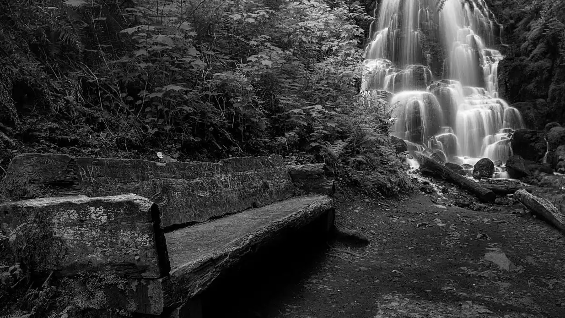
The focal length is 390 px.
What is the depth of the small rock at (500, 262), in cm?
465.6
